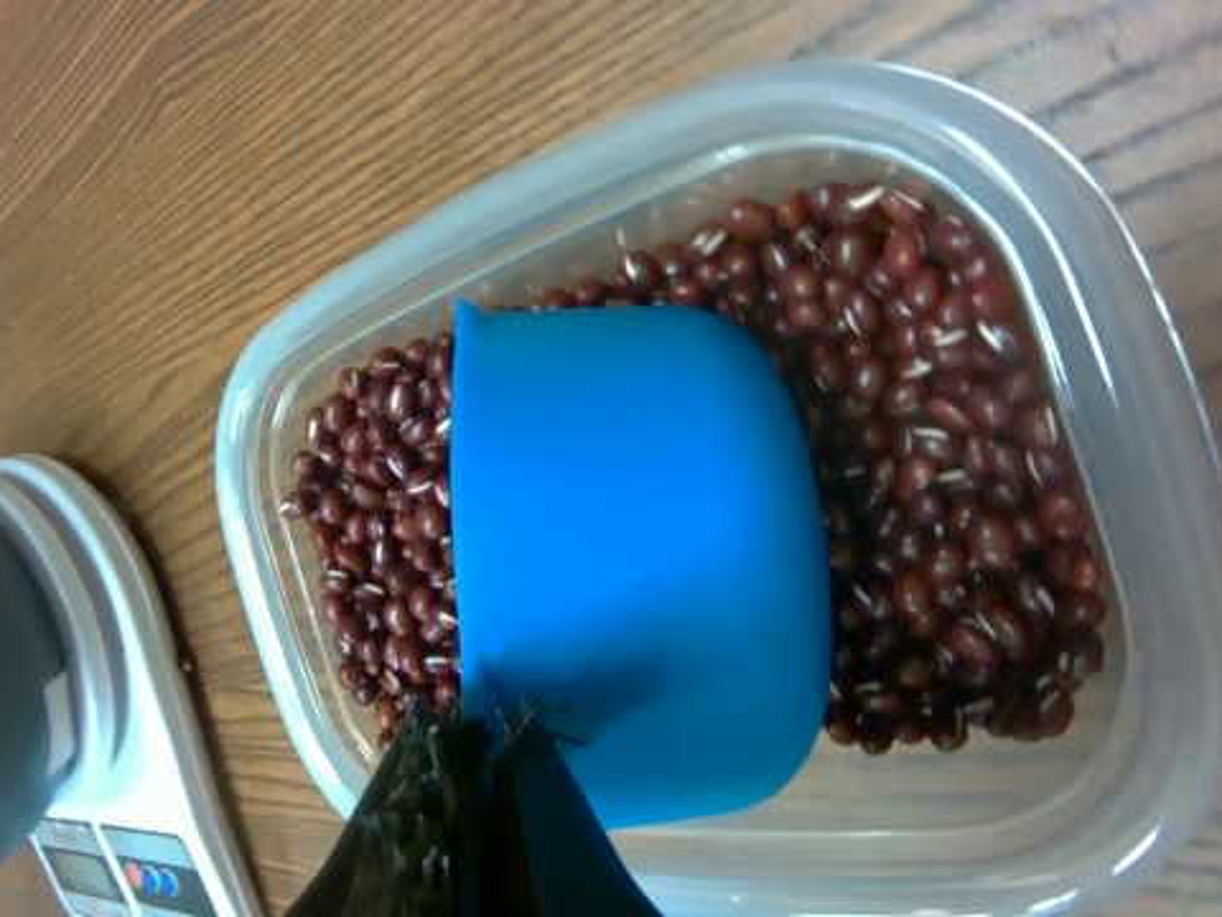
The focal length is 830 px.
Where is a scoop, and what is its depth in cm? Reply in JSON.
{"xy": [637, 500], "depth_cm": 10.8}
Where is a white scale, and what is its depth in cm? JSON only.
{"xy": [133, 836], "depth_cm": 33.7}
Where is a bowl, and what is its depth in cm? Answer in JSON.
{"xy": [1009, 829], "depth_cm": 10.6}
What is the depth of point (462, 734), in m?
0.084
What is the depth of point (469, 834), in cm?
6.9
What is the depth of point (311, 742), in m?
0.171
